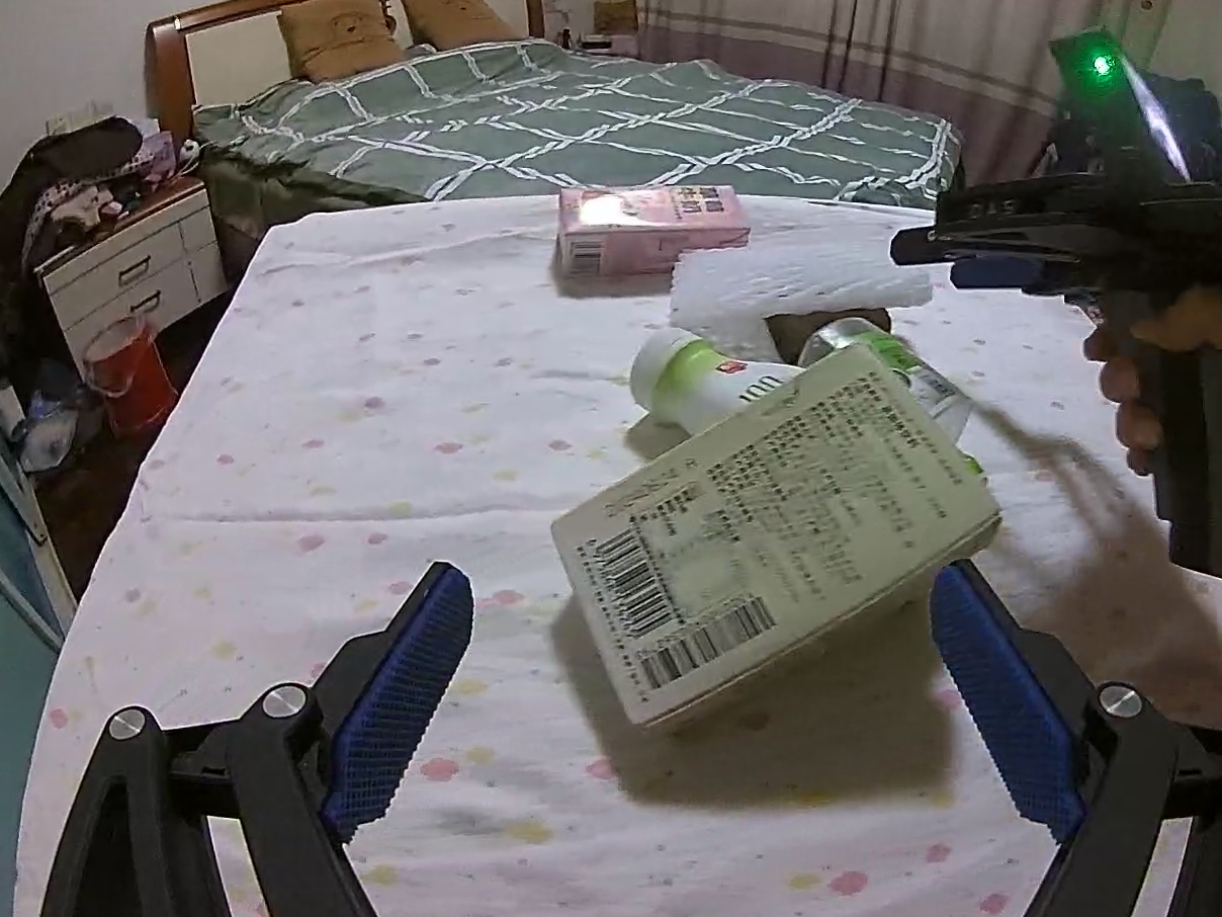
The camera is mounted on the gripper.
Estimate the physical length of the pink carton at pixel (648, 227) from the picture.
[A] 12.4cm [B] 5.9cm
A
whats closer to the camera the green quilt at pixel (598, 126) or the white dotted cloth at pixel (375, 449)
[A] the white dotted cloth [B] the green quilt
A
